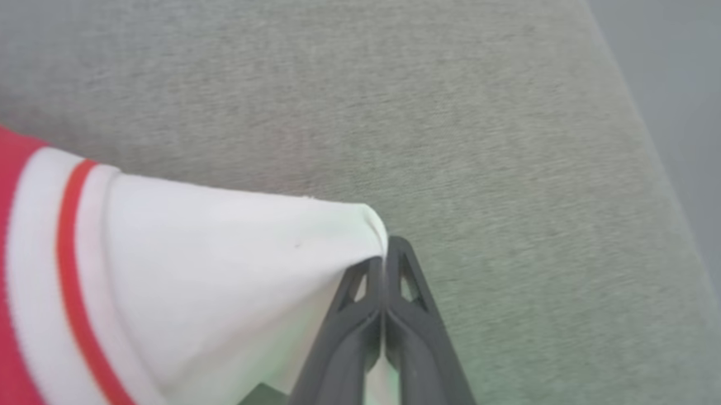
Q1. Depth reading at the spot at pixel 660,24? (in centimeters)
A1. 52.5 centimetres

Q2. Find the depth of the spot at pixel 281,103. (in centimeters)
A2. 14.8 centimetres

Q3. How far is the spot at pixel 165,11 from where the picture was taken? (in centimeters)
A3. 15.3 centimetres

